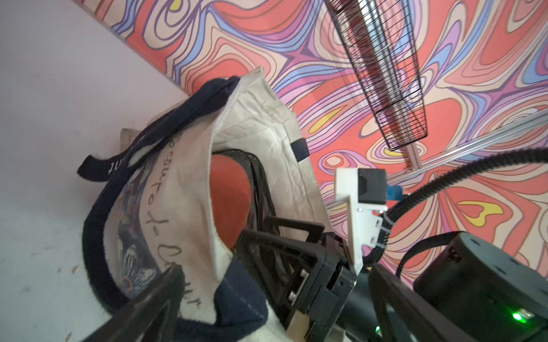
I'd like the distance from the camera to the spot at pixel <282, 77>. I need it in mm.
Answer: Depth: 540 mm.
I'd like the distance from the camera to the spot at pixel <92, 190>. I need it in mm.
Answer: Depth: 268 mm.
I'd like the distance from the camera to the spot at pixel <452, 164>. I need it in mm.
Answer: Depth: 774 mm.
I'd like the distance from the camera to the spot at pixel <265, 30>. I need it in mm.
Answer: Depth: 457 mm.
I'd like the distance from the camera to the spot at pixel <236, 142>. I need it in mm.
Answer: Depth: 365 mm.
I'd like the distance from the camera to the spot at pixel <316, 106>. I need it in mm.
Answer: Depth: 616 mm.
At what distance from the camera does the spot at pixel <423, 30> appear? I need it in mm.
Answer: Close to 475 mm.
Could you work out the distance between the spot at pixel <236, 142> and the spot at pixel <265, 30>? I need it in mm.
Answer: Around 284 mm, point to point.
